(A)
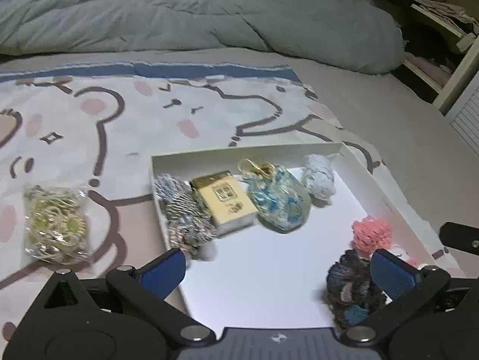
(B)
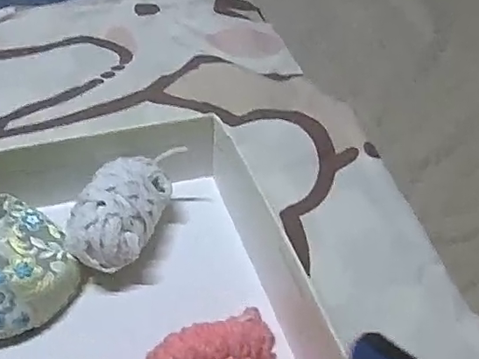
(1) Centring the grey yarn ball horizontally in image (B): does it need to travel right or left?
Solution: right
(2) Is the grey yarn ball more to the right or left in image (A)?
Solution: right
